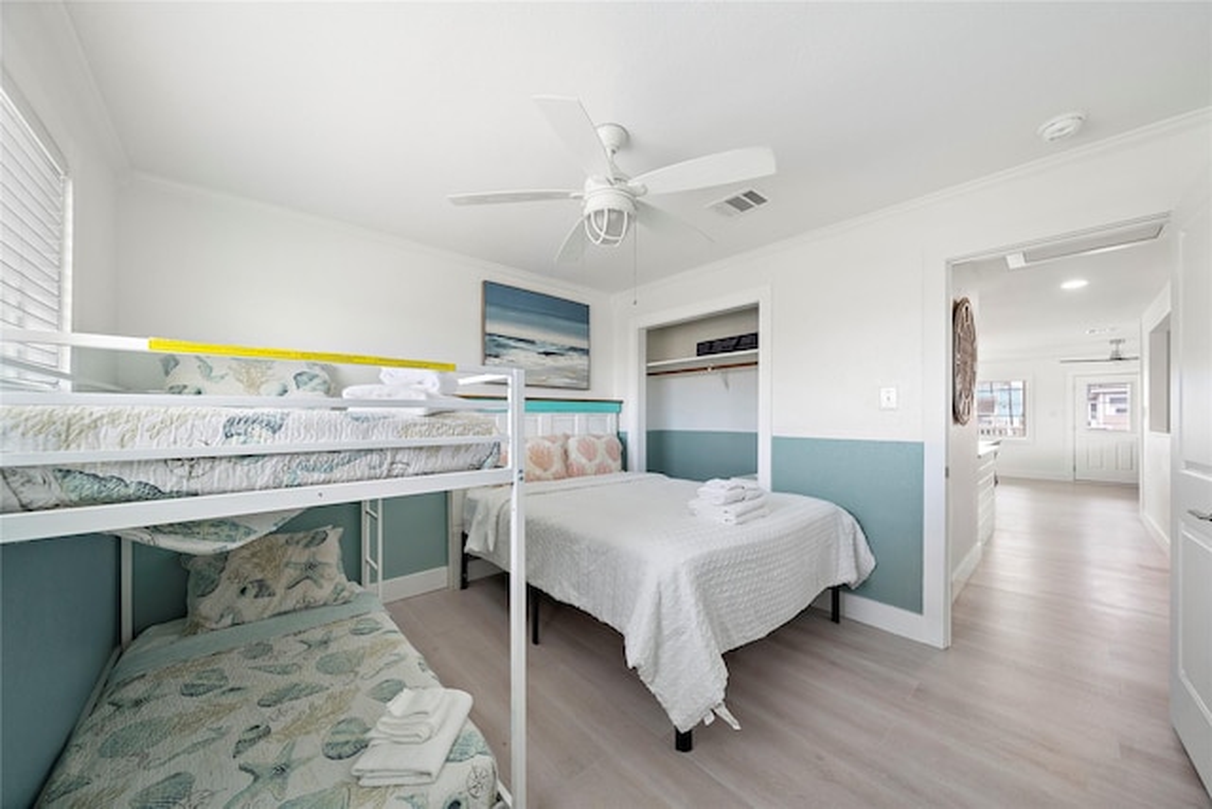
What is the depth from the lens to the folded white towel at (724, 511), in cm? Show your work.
Edge pixels: (692, 512), (769, 510)
True span across the view ≈ 36.9 cm
Apparent span = sqrt((769 - 692)^2 + (512 - 510)^2) = 77 px
Focal length ≈ 450 px
Distance = focal length * true span / apparent span = 450 * 36.9 / 77 = 215.6 cm
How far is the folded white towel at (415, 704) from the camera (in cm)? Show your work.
Edge pixels: (386, 704), (441, 702)
True span across the view ≈ 15.9 cm
Apparent span = sqrt((441 - 386)^2 + (704 - 702)^2) = 55 px
Distance = focal length * true span / apparent span = 450 * 15.9 / 55 = 130.1 cm
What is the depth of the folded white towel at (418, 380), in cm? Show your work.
Edge pixels: (379, 372), (457, 386)
True span across the view ≈ 23.5 cm
Apparent span = sqrt((457 - 379)^2 + (386 - 372)^2) = 79 px
Distance = focal length * true span / apparent span = 450 * 23.5 / 79 = 133.9 cm
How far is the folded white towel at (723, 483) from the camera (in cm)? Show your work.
Edge pixels: (702, 484), (744, 484)
True span across the view ≈ 20.9 cm
Apparent span = 744 - 702 = 42 px
Distance = focal length * true span / apparent span = 450 * 20.9 / 42 = 223.9 cm
